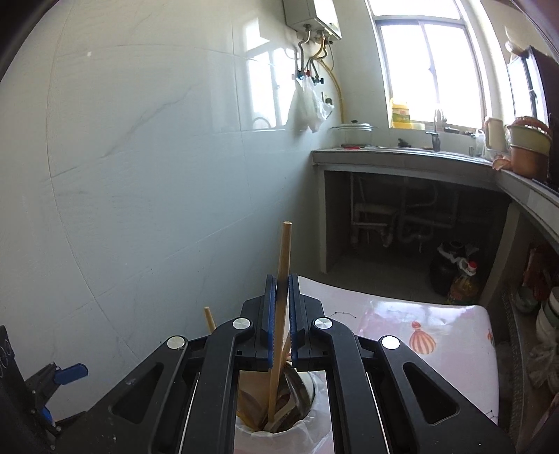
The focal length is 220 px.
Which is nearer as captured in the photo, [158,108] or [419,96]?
[158,108]

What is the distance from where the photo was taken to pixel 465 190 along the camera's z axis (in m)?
0.876

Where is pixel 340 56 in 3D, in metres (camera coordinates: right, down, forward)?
(0.402, -1.282, 1.162)

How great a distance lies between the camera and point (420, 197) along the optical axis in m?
1.090

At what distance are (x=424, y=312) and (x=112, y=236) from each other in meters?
0.756

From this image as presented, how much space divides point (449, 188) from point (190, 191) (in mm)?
1243

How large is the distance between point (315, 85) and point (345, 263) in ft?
3.776

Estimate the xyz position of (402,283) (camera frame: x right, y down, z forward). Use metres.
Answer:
(0.720, 0.329, 1.155)

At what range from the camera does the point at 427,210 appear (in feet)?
3.591

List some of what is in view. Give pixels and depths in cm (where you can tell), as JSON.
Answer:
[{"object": "holder", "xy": [276, 415]}, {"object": "oil bottle", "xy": [463, 282], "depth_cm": 71.9}]

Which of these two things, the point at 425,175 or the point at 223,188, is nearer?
the point at 223,188

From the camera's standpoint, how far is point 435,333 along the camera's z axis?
1.106 feet

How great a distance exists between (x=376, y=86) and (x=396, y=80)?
19.8 cm

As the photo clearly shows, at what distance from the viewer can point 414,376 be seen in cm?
5.0

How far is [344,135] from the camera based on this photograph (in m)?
1.227

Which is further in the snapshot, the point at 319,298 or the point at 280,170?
the point at 280,170

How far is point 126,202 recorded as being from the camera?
406 millimetres

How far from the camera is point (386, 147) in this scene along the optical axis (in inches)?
50.45
